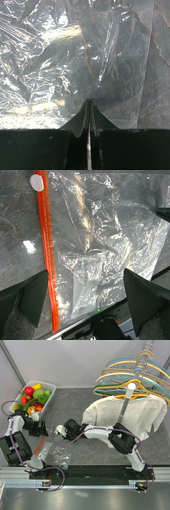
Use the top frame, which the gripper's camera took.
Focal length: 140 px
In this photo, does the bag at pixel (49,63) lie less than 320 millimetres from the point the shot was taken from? Yep.
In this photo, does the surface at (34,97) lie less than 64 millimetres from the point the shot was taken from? Nope.
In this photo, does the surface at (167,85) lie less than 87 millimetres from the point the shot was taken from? Nope.
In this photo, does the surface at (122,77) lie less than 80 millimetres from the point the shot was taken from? Nope.
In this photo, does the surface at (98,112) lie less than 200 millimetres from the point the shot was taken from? Yep.
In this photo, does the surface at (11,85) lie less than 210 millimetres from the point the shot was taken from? Yep.
